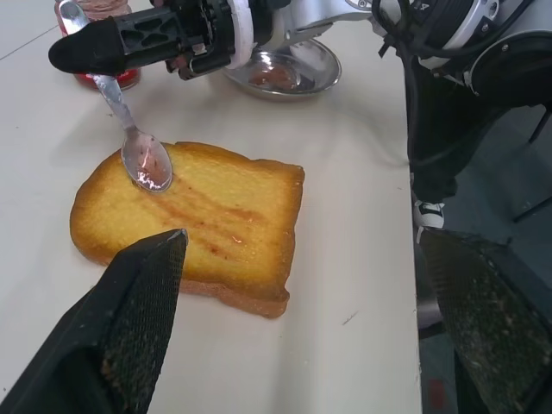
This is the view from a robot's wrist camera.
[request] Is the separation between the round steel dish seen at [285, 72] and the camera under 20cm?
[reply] No.
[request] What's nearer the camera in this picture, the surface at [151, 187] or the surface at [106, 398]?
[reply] The surface at [106, 398].
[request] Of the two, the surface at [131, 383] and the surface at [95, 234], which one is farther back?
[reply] The surface at [95, 234].
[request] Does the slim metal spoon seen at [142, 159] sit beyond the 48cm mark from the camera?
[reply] No.
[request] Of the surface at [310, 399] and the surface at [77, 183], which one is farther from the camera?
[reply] The surface at [77, 183].
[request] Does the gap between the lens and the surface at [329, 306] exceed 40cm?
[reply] No.
